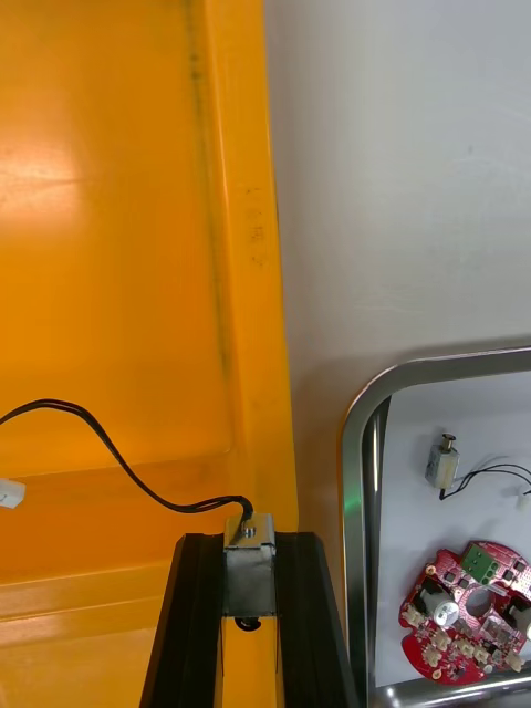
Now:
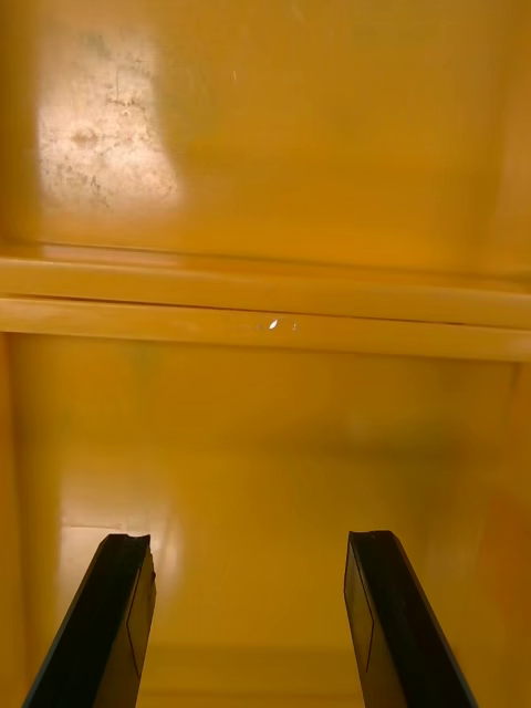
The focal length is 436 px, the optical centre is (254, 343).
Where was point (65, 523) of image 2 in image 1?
out of view
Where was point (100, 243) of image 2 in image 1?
out of view
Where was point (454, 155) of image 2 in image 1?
[99, 347]
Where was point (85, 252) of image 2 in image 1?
out of view
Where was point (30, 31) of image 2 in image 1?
out of view
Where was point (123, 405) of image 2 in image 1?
out of view
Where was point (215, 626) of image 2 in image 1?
out of view
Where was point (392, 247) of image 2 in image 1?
[62, 452]
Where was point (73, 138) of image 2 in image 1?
out of view
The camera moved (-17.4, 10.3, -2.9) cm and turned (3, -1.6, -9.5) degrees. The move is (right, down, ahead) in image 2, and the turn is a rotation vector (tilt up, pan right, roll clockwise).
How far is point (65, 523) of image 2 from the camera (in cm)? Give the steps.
Match in image 1: out of view, so can't triangulate
Estimated depth ~ 27.4 cm
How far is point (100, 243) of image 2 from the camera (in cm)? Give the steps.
Match in image 1: out of view, so can't triangulate
Estimated depth ~ 23.7 cm
